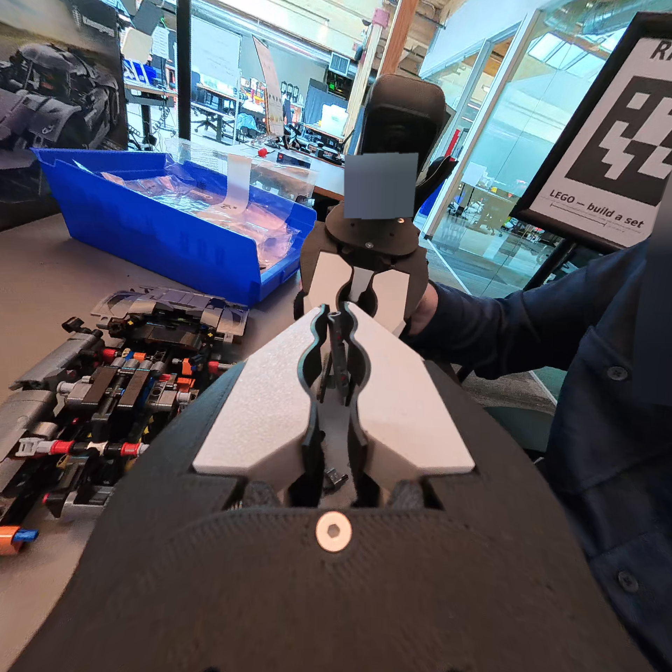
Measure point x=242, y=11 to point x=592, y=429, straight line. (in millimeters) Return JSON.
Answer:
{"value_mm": 6958}
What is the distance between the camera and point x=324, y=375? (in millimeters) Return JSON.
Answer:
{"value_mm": 155}
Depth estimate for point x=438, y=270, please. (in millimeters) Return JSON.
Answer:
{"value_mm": 3219}
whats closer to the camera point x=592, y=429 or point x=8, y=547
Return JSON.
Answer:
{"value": "point x=8, y=547"}
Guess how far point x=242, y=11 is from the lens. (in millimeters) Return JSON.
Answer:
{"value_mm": 4489}
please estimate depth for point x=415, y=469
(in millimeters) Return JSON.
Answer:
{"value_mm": 63}
